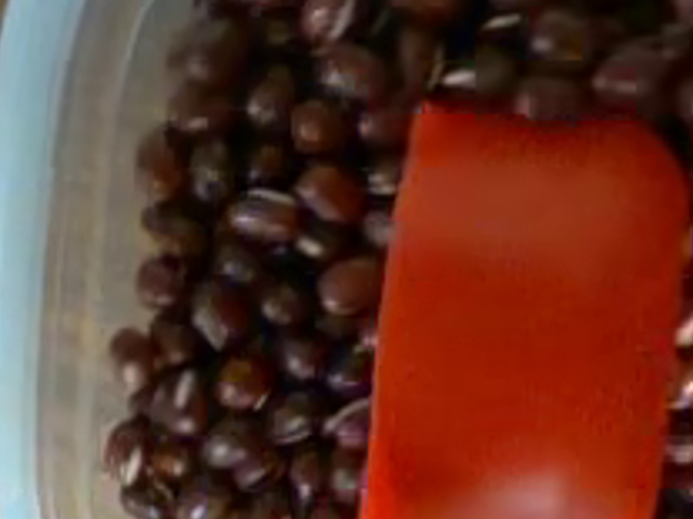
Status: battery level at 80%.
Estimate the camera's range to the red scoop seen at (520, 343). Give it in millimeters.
Around 99 millimetres.
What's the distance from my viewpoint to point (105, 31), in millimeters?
Around 112 millimetres.
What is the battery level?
The battery level is 80%.
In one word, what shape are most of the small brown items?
Oval
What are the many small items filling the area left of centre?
Dark reddish-brown beans
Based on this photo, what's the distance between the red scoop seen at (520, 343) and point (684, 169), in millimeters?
Around 28 millimetres.
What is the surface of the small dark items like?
Smooth and shiny
